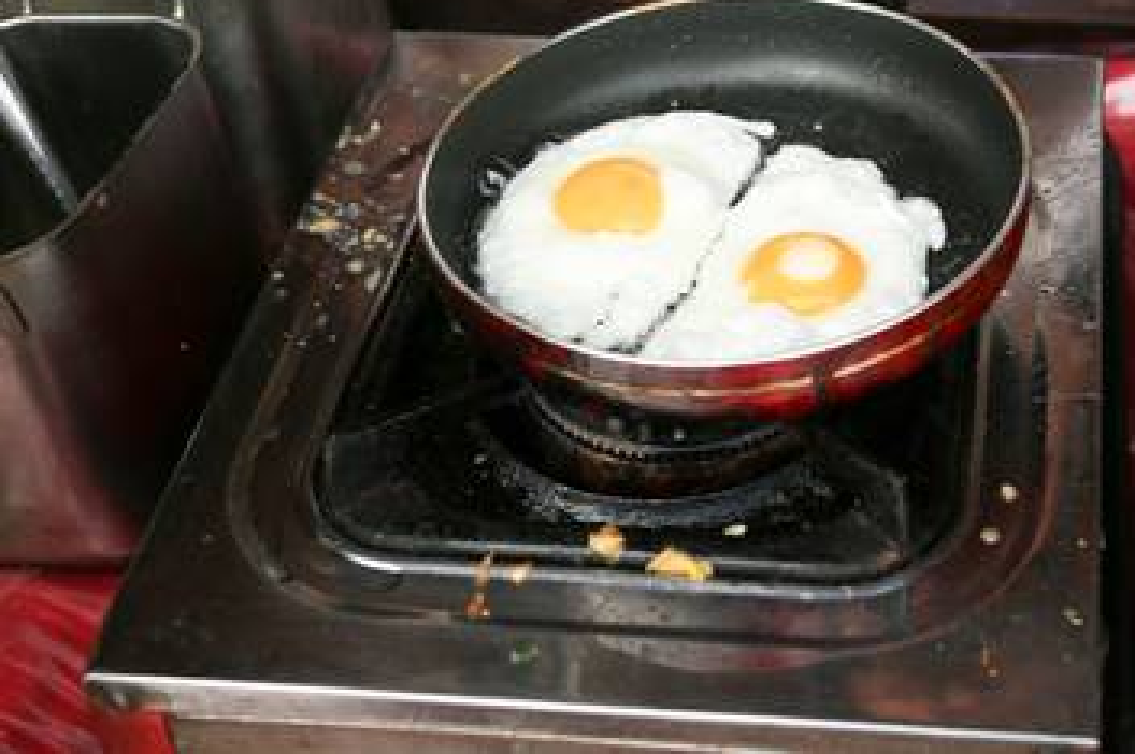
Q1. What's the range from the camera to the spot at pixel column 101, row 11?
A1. Around 1.212 meters.

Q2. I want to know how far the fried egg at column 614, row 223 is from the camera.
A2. Around 1.117 meters.

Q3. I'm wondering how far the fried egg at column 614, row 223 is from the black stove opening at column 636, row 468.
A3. Around 0.106 meters.

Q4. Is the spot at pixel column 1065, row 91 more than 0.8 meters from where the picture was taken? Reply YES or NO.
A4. YES.

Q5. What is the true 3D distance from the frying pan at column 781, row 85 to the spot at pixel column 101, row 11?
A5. Around 0.298 meters.

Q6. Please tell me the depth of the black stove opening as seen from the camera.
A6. Around 1.071 meters.

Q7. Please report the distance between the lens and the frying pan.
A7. Around 1.207 meters.

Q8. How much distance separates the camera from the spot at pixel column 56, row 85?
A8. Around 1.199 meters.

